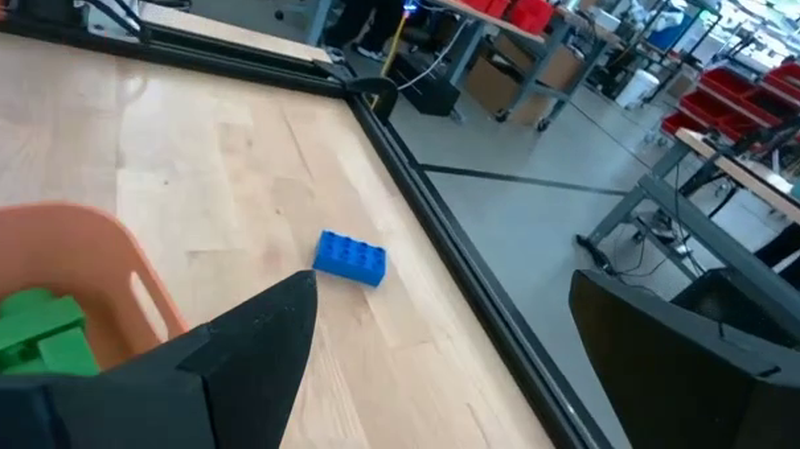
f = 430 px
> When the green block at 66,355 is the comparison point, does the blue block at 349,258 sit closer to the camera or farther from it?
Farther
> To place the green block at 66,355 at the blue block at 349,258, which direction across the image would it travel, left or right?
Right
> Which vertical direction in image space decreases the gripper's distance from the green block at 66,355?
Down
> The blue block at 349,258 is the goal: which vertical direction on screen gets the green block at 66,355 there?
Up
